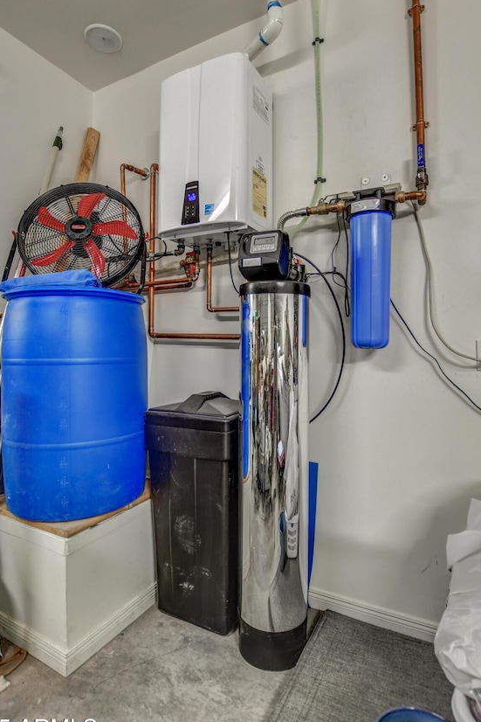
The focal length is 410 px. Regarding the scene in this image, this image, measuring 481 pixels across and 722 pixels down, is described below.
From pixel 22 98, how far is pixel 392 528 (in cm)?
254

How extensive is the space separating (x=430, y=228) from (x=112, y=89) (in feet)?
6.31

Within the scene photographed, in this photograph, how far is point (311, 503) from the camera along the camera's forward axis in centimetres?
155

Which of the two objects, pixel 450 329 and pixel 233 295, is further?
pixel 233 295

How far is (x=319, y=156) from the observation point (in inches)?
63.1

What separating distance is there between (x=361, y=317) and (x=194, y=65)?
5.15 ft

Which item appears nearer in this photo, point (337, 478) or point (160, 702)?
point (160, 702)

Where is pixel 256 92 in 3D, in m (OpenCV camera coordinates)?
(0.06, -1.06, 1.58)

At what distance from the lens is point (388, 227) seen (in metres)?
1.34

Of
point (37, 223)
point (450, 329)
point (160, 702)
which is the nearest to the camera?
point (160, 702)

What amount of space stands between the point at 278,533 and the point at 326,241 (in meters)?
1.09

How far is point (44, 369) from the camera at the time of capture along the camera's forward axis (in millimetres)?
1319

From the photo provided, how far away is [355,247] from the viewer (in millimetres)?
1361

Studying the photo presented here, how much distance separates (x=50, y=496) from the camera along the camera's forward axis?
1.35 meters

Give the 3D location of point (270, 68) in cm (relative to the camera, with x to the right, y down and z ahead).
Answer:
(13, -128, 174)

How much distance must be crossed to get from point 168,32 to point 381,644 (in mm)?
2659

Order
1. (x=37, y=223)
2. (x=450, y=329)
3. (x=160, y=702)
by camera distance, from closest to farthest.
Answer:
1. (x=160, y=702)
2. (x=450, y=329)
3. (x=37, y=223)

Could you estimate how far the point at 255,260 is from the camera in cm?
124

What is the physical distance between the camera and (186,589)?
5.05 ft

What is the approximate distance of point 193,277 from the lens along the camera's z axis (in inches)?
72.7

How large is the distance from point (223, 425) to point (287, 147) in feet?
3.89

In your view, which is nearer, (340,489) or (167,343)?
(340,489)

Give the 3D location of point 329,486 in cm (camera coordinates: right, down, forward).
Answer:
(35, 49, 162)
